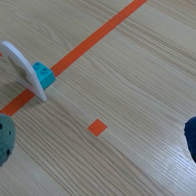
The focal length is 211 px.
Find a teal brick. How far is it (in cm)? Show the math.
Pixel: (44, 74)
Opposite edges: (39, 62), (49, 85)
Size in pixels = √((49 − 39)² + (85 − 62)²) = 25 px
True size ≈ 3.6 cm
Depth = focal length × true size ÷ size in pixels = 211 × 3.6 ÷ 25 = 30.4 cm
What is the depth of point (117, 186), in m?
0.251
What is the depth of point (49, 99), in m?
0.305
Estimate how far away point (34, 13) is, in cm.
38.4
